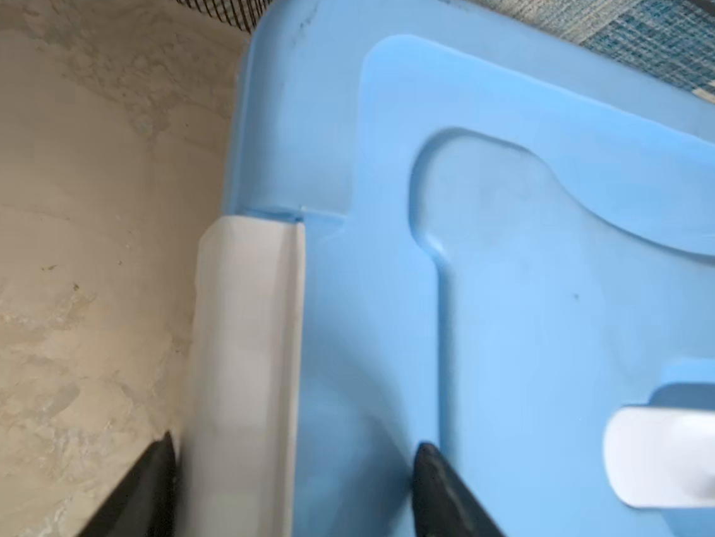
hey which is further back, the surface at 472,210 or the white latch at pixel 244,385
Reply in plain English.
It would be the surface at 472,210.

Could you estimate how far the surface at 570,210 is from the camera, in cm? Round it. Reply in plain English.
Estimated at 14 cm.

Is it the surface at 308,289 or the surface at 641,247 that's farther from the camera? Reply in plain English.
It's the surface at 641,247.

